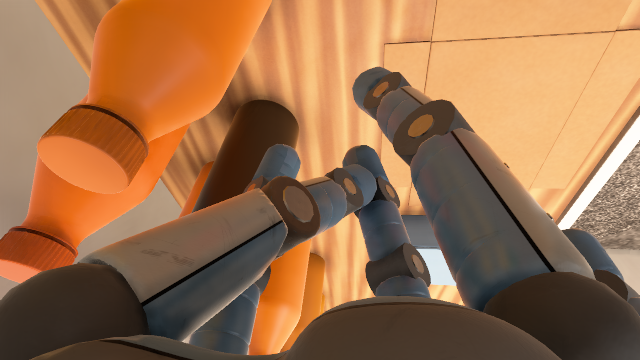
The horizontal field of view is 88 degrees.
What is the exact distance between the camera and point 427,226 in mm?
519

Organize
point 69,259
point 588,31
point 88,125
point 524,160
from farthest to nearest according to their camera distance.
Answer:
point 524,160
point 588,31
point 69,259
point 88,125

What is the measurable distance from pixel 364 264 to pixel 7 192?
64.8 cm

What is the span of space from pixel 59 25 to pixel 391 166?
41.9 centimetres

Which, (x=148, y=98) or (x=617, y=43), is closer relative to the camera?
(x=148, y=98)

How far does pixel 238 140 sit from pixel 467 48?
0.247m

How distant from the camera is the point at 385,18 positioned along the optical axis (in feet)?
1.029

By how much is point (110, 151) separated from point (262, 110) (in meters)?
0.253

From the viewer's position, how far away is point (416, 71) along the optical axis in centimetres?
34.7

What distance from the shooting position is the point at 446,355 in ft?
0.098

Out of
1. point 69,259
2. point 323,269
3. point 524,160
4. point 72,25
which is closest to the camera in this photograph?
point 69,259

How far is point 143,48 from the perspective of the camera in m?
0.162

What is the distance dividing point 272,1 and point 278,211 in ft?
0.932

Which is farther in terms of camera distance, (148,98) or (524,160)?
(524,160)

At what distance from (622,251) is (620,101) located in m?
2.270

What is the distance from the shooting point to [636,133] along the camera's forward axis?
1.211ft

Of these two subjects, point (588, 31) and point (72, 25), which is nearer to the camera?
point (588, 31)

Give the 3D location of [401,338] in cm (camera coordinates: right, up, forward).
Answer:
(0.8, -1.5, 3.2)

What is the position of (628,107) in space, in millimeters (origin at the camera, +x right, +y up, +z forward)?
(332, 78, 355)

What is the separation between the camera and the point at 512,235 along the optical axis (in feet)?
0.197

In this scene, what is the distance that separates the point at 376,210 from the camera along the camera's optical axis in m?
0.163

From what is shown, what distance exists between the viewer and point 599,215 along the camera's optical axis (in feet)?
5.845

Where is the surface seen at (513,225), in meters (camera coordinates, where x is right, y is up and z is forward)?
(0.036, -0.008, 0.062)
